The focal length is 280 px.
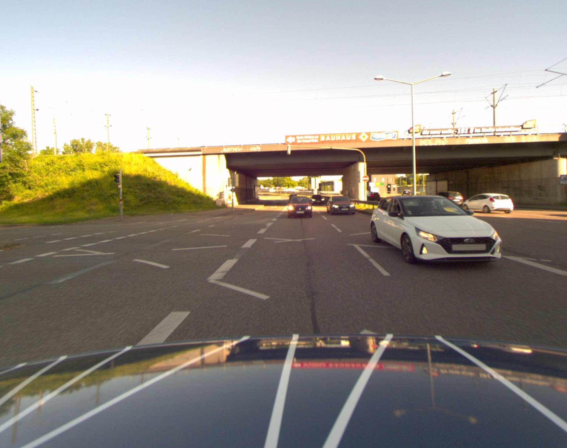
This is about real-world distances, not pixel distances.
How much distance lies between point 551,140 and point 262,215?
94.7 feet

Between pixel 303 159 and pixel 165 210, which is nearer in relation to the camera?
pixel 165 210

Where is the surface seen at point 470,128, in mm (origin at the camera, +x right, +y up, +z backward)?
(18838, 9627, -26224)

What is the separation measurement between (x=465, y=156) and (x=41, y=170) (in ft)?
149

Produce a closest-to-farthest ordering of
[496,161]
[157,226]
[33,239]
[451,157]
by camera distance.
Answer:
[33,239] < [157,226] < [451,157] < [496,161]

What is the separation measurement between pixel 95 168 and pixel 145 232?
2113 cm

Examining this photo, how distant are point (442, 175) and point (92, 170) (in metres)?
51.9

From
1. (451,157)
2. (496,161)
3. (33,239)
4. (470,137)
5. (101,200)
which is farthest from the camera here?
(496,161)

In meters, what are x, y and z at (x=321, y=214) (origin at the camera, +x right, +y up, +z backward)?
(3.12, 0.84, -22.18)

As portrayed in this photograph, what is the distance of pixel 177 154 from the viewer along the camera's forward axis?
3220 centimetres

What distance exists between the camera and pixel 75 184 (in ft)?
86.6

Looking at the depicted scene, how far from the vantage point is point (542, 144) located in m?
27.2

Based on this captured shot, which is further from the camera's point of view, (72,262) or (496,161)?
(496,161)

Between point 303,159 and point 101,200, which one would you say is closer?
point 101,200

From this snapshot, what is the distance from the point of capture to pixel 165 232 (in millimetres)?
13017

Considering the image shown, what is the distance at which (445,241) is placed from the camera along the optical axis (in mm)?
5834

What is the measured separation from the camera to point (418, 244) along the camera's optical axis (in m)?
5.97

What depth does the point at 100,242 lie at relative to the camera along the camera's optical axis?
10.7 meters

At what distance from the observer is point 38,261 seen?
25.9ft

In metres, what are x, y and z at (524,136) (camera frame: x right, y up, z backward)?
(23.80, 8.57, -25.50)

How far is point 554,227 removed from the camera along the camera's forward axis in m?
11.8

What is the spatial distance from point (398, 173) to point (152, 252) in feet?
178

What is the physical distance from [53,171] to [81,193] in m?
6.70
